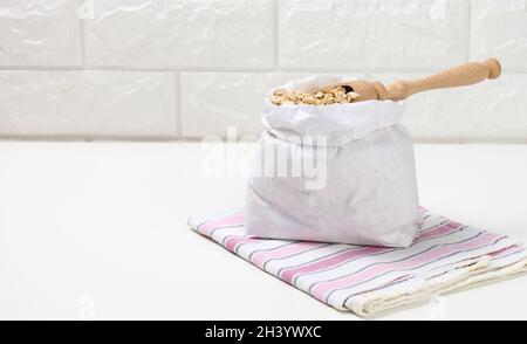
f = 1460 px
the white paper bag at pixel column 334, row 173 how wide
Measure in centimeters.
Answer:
14.4 cm
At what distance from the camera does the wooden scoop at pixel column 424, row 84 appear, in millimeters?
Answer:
1324 mm
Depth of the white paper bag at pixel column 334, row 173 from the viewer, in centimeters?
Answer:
127.4 cm
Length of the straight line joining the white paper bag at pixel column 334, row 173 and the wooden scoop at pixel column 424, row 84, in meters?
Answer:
0.127 m
